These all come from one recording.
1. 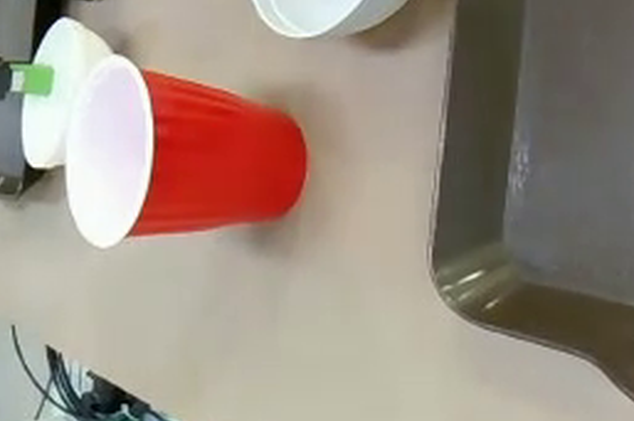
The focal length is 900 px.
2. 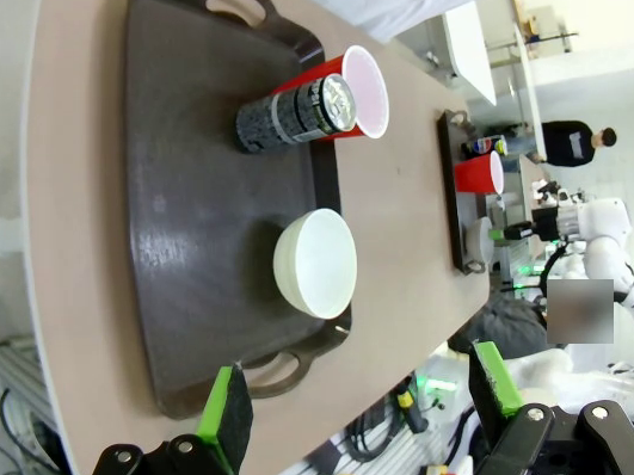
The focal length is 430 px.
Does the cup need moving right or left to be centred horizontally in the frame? Left
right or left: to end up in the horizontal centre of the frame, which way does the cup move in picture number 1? Right
